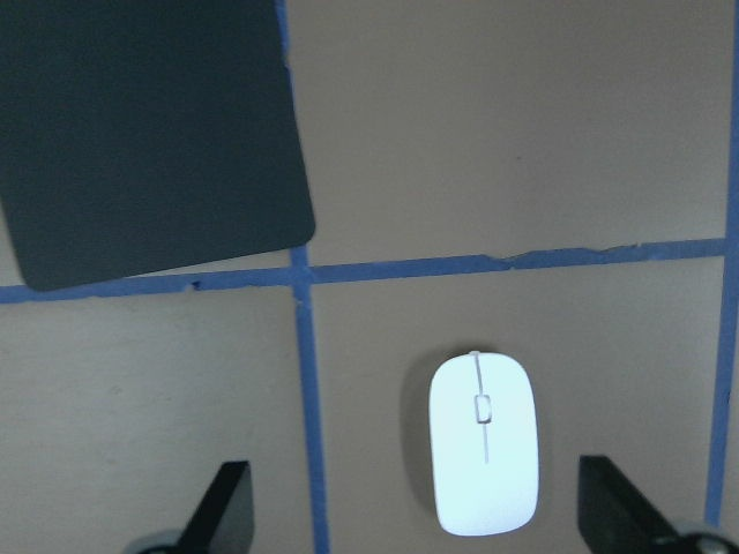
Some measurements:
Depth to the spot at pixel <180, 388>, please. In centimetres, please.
About 30.7 centimetres.
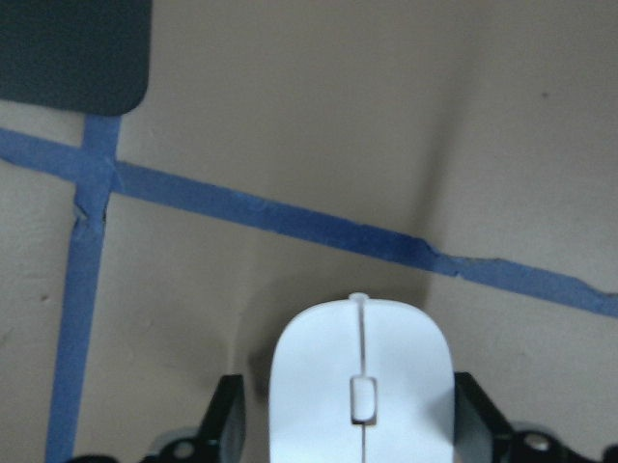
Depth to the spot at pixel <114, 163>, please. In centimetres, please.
About 13.2 centimetres.
